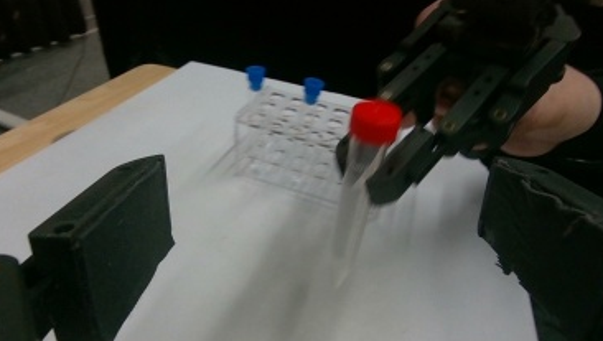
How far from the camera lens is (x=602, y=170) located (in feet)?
0.908

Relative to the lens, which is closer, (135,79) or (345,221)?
(345,221)

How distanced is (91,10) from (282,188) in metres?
2.620

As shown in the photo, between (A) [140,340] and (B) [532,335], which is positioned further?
(B) [532,335]

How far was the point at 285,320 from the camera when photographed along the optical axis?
0.261m

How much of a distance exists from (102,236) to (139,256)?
1.5 cm

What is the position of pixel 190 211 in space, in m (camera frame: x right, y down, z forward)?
(-0.105, 0.039, 0.335)

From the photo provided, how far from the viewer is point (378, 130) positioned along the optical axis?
0.147m

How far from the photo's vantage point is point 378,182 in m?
0.159

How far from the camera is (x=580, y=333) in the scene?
0.068 meters

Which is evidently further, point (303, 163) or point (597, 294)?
point (303, 163)

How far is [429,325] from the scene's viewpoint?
270 millimetres

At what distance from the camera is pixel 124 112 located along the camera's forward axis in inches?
18.21

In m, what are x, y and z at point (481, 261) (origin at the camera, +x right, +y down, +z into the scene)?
(0.161, 0.081, 0.325)

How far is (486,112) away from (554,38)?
5.2 centimetres

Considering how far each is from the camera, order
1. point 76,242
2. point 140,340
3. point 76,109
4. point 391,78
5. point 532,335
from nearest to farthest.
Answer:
point 76,242
point 391,78
point 140,340
point 532,335
point 76,109

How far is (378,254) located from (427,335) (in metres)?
0.075

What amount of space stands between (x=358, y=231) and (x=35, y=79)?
2.161 metres

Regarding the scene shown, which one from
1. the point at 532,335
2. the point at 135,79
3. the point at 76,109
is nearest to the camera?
the point at 532,335

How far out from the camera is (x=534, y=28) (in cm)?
17.8

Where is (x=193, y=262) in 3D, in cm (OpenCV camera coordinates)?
(-8.8, 7.5, 29.2)

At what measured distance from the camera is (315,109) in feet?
1.215

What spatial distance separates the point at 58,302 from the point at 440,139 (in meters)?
0.158
